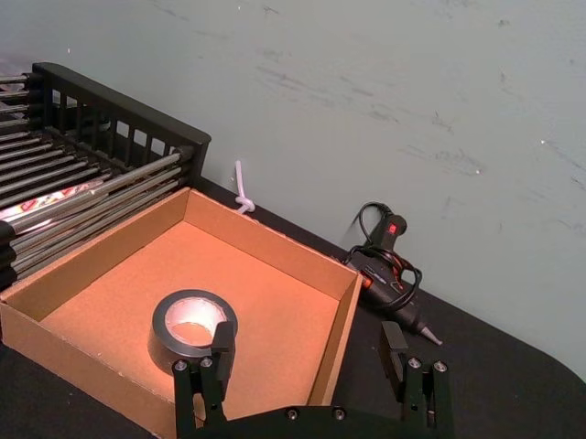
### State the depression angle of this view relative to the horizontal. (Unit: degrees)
31

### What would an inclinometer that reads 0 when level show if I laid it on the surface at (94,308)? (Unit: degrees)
3

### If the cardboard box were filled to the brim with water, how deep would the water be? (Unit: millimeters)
36

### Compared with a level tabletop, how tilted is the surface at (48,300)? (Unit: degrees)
88

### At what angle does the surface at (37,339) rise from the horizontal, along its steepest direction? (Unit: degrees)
89

